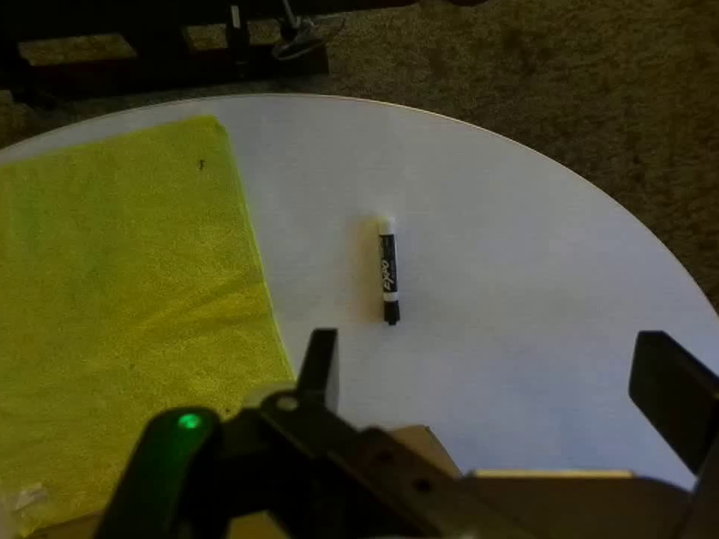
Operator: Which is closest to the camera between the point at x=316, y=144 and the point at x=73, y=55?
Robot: point at x=316, y=144
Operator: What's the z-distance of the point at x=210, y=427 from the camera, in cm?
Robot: 10.7
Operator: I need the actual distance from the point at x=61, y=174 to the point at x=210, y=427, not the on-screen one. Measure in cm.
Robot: 52.1
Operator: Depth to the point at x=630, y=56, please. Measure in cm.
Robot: 132.7
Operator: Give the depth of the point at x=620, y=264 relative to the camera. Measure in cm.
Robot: 64.2
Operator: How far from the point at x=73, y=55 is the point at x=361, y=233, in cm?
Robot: 93.3
